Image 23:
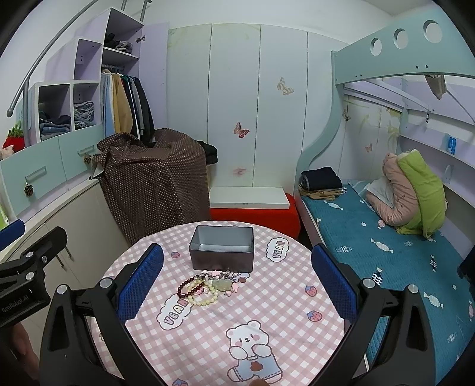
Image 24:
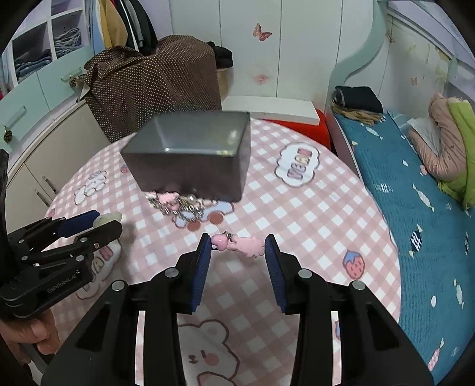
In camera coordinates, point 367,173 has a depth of 61.6 cm.
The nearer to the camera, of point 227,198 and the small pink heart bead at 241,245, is the small pink heart bead at 241,245.
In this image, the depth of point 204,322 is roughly 12.7 cm.
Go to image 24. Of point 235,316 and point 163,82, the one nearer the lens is point 235,316.
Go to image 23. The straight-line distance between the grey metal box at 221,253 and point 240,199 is 103.5 cm.
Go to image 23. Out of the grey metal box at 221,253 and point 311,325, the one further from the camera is the grey metal box at 221,253.
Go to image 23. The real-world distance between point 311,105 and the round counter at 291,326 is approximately 148.6 cm.
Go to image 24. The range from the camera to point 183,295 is 6.7 cm.
